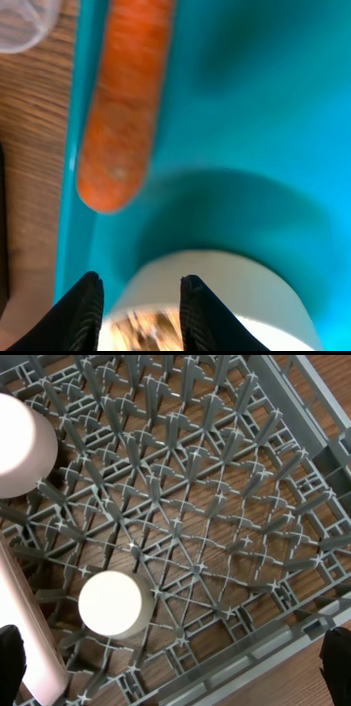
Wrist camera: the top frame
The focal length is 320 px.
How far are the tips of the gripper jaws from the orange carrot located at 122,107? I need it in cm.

Measured at the fingertips, my distance to the orange carrot located at 122,107 is 6.0 cm.

